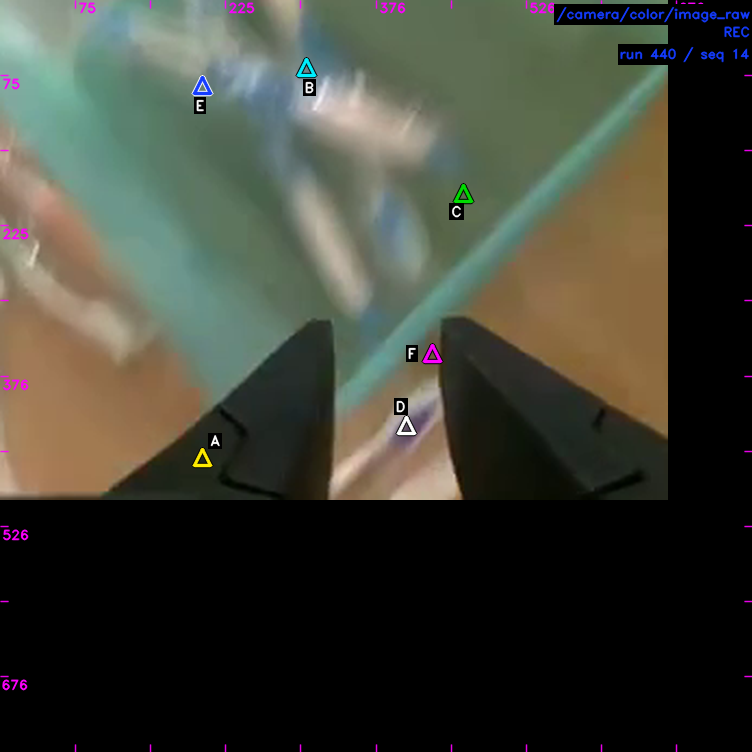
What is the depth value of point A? 6.4 cm
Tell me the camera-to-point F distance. 26.1 cm
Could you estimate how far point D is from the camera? 26.3 cm
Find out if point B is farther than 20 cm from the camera Yes
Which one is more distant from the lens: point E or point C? Point E
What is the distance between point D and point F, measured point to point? 2.8 cm
